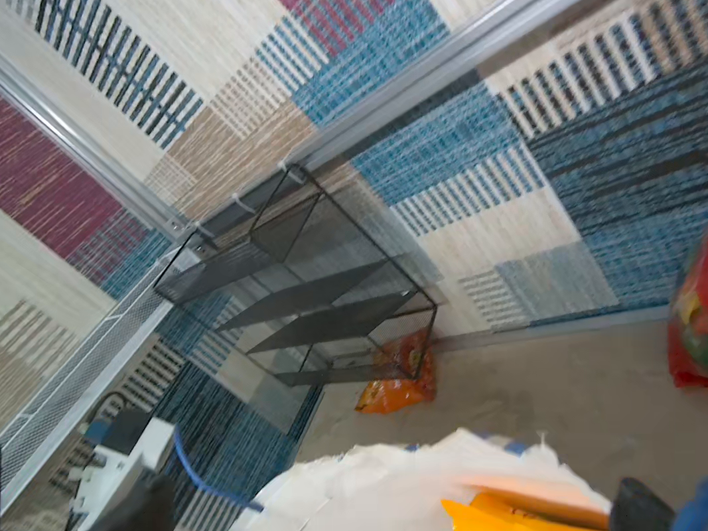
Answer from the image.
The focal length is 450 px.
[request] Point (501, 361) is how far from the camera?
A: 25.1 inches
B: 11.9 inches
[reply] A
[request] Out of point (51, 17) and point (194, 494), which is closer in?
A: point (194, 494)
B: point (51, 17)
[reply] B
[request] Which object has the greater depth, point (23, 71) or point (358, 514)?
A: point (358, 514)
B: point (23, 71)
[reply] B
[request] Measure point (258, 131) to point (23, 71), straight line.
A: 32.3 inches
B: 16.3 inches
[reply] B
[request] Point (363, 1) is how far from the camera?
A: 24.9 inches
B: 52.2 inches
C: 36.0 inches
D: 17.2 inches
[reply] D
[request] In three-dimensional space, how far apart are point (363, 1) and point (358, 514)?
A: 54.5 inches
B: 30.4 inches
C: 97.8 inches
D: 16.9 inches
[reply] D
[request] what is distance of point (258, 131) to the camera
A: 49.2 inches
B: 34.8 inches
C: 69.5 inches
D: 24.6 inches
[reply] D
